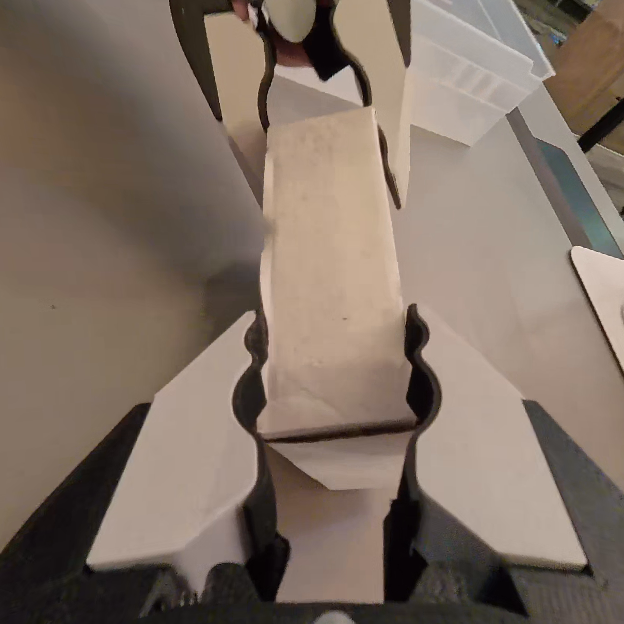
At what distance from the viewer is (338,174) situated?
0.180 m

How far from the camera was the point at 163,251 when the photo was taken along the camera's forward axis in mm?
253

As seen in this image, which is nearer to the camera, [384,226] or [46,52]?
[384,226]

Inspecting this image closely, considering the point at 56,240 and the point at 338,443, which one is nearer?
the point at 338,443

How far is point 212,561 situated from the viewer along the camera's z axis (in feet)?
0.208

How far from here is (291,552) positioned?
193 mm

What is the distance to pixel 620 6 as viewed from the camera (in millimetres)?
2764

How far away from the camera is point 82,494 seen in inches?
2.78

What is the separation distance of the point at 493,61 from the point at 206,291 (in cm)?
35.2

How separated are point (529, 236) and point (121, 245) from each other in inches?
16.19

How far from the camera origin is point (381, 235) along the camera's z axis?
15.9 centimetres

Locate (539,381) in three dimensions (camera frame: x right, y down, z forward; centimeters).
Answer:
(19.4, 5.9, 33.8)

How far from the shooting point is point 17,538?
0.064 metres

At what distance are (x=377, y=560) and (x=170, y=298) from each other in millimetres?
181

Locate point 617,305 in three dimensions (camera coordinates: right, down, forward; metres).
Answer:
(0.352, -0.007, 0.458)

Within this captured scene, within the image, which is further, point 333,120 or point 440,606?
point 333,120

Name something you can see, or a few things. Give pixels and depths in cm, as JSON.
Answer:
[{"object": "long white cardboard mailer box", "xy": [328, 262], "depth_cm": 15.7}]

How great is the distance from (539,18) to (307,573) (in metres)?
5.455
